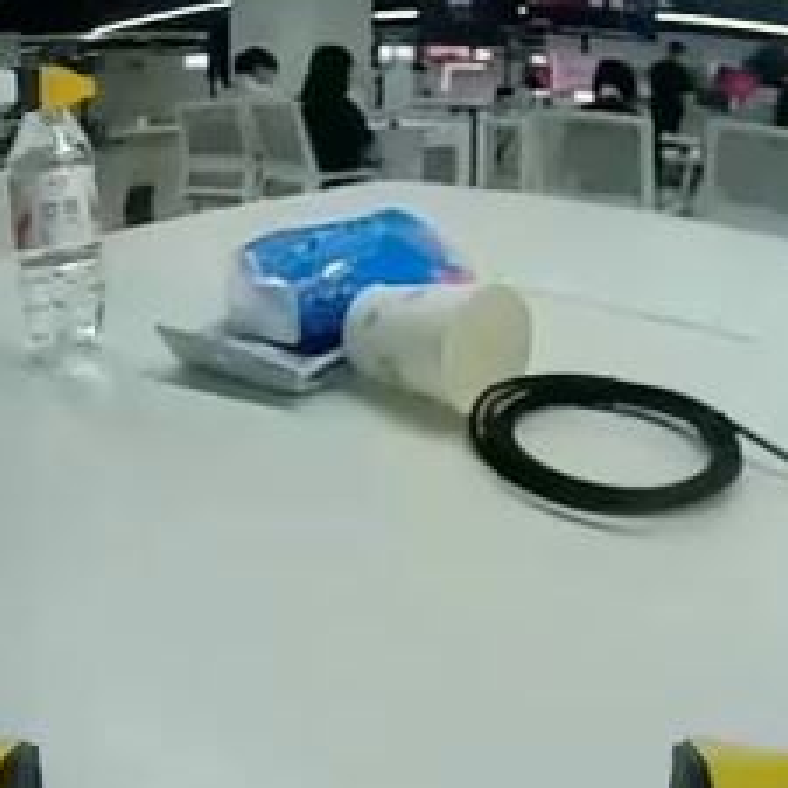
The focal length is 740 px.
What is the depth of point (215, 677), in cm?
21.6
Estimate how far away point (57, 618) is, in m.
0.24
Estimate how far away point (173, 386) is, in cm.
42.9
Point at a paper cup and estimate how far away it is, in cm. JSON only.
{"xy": [432, 341], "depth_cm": 35.9}
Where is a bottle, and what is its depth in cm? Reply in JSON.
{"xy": [50, 155], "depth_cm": 42.2}
